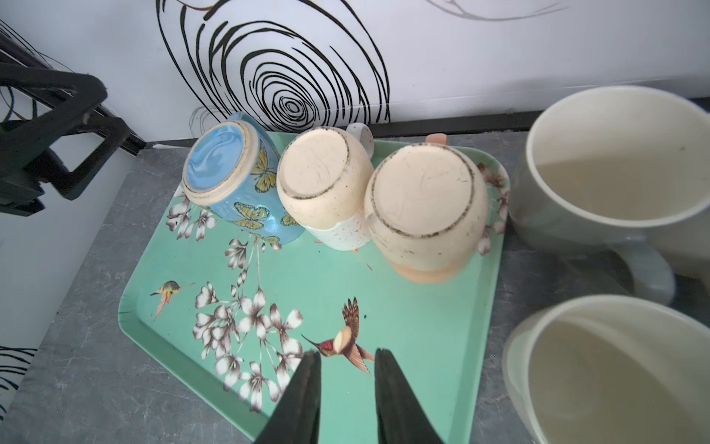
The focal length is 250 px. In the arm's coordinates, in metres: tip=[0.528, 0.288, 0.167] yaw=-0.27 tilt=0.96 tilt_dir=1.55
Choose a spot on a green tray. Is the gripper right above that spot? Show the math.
Green tray: pixel (422, 321)
Where the gripper would land: (402, 356)
Gap right in the picture: about 0.021 m
Gap up in the picture: about 0.026 m
Picture right, in the arm's axes = (cos(yaw), sin(yaw)) = (cos(-0.27), sin(-0.27)) = (0.964, -0.267)
Picture up, in the arm's axes = (-sin(yaw), cos(yaw)) = (0.267, 0.964)
Move = gap right * picture right + gap up * picture up = 0.021 * (0.964, -0.267) + 0.026 * (0.267, 0.964) = (0.027, 0.019) m
New position = tip + move = (0.528, 0.288) + (0.027, 0.019) = (0.555, 0.307) m
Distance to move = sqrt(0.027^2 + 0.019^2) = 0.033 m
Lined up (within 0.02 m)? 0.033 >= 0.02, so no
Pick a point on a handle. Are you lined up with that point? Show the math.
Handle: pixel (629, 250)
Where the gripper would land: (402, 356)
Gap right in the picture: about 0.132 m
Gap up in the picture: about 0.048 m
Picture right, in the arm's axes = (cos(yaw), sin(yaw)) = (cos(-0.27), sin(-0.27)) = (0.964, -0.267)
Picture up, in the arm's axes = (-sin(yaw), cos(yaw)) = (0.267, 0.964)
Move = gap right * picture right + gap up * picture up = 0.132 * (0.964, -0.267) + 0.048 * (0.267, 0.964) = (0.140, 0.011) m
New position = tip + move = (0.528, 0.288) + (0.140, 0.011) = (0.668, 0.299) m
Distance to move = sqrt(0.140^2 + 0.011^2) = 0.140 m
Lined up (within 0.02 m)? 0.140 >= 0.02, so no
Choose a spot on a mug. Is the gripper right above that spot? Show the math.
Mug: pixel (612, 176)
Where the gripper would land: (402, 356)
Gap right in the picture: about 0.154 m
Gap up in the picture: about 0.101 m
Picture right, in the arm's axes = (cos(yaw), sin(yaw)) = (cos(-0.27), sin(-0.27)) = (0.964, -0.267)
Picture up, in the arm's axes = (-sin(yaw), cos(yaw)) = (0.267, 0.964)
Move = gap right * picture right + gap up * picture up = 0.154 * (0.964, -0.267) + 0.101 * (0.267, 0.964) = (0.175, 0.056) m
New position = tip + move = (0.528, 0.288) + (0.175, 0.056) = (0.703, 0.344) m
Distance to move = sqrt(0.175^2 + 0.056^2) = 0.184 m
Lined up (within 0.02 m)? 0.184 >= 0.02, so no
